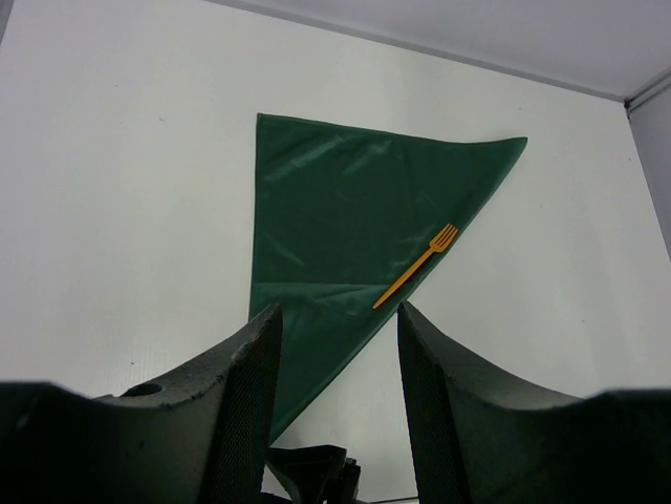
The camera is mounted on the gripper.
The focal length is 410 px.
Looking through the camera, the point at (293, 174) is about 0.578m away.
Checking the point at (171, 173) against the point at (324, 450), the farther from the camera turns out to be the point at (171, 173).
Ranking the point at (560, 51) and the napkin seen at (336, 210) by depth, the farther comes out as the point at (560, 51).
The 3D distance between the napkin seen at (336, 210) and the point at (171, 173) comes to 0.222m.
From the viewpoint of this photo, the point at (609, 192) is 0.775m away.
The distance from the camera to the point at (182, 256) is 0.499m.
